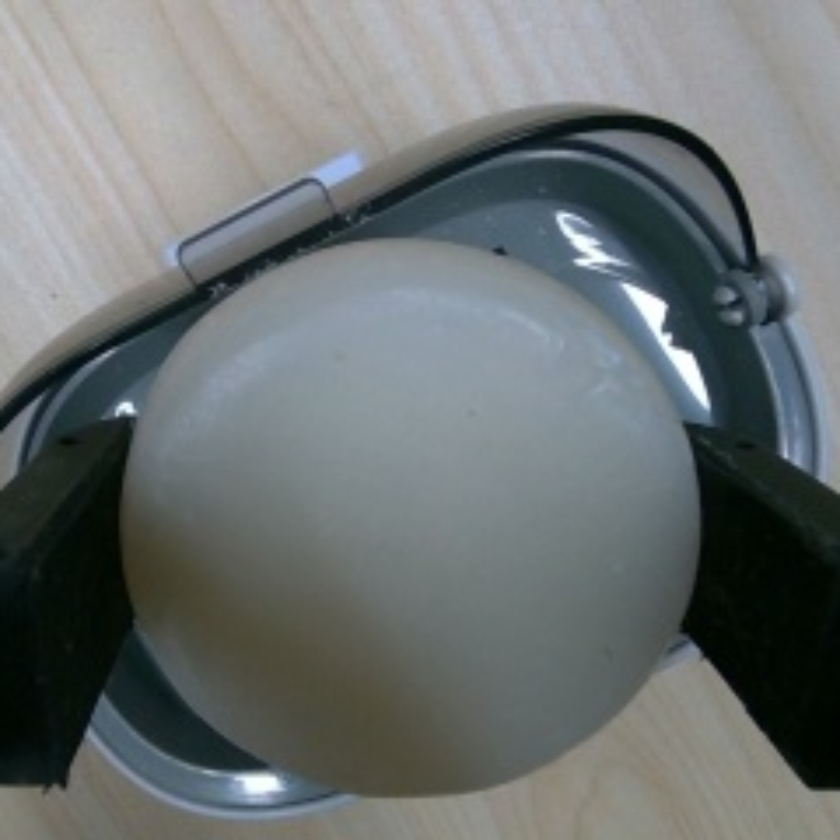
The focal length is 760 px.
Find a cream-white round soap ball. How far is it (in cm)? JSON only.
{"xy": [411, 488], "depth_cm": 7.6}
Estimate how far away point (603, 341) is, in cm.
7.8
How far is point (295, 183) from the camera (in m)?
0.152
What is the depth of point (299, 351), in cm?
7.5
